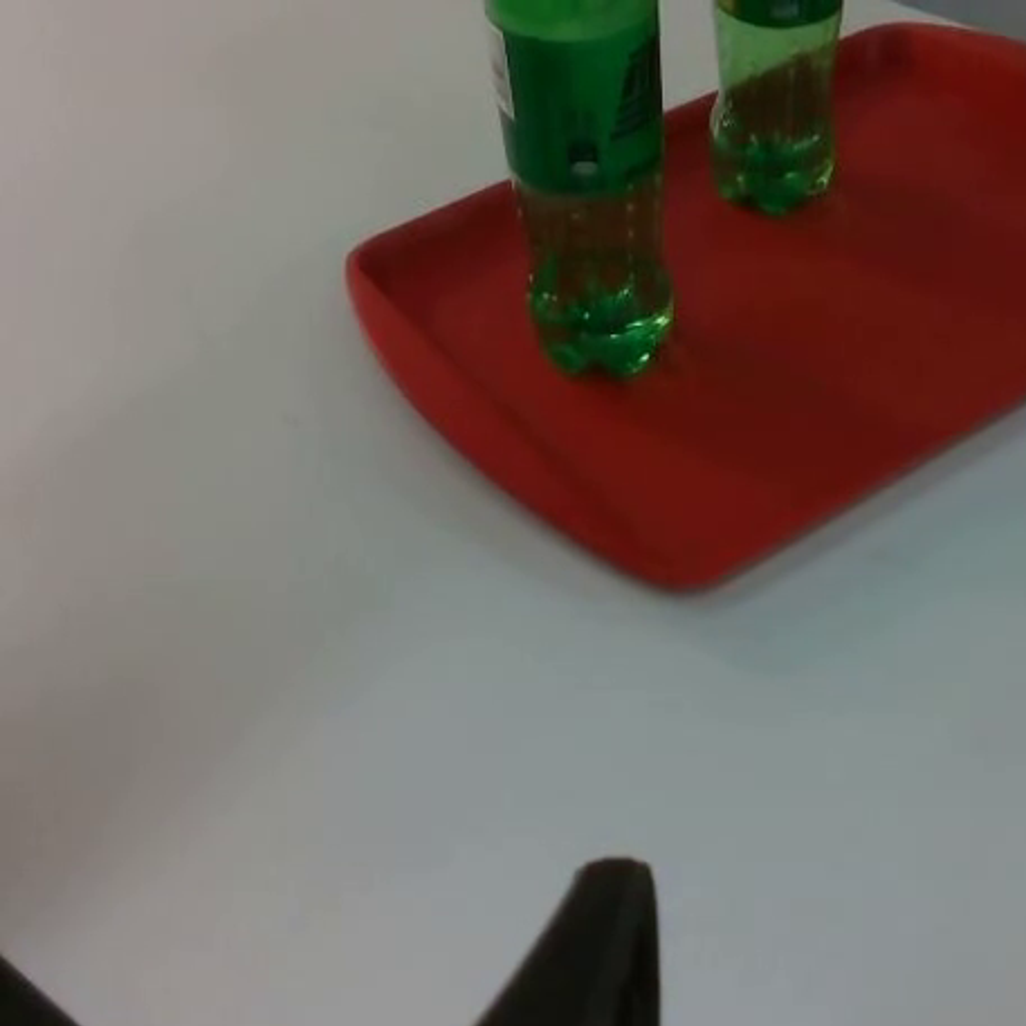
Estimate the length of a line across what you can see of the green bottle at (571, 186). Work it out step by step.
Physical size ≈ 5.5 cm
Edges: (518, 189), (661, 182)
Size in the image = √((661 − 518)² + (189 − 182)²) = 143 px
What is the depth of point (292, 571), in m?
0.521
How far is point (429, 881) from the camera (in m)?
0.434
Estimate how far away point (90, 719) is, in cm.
47.8
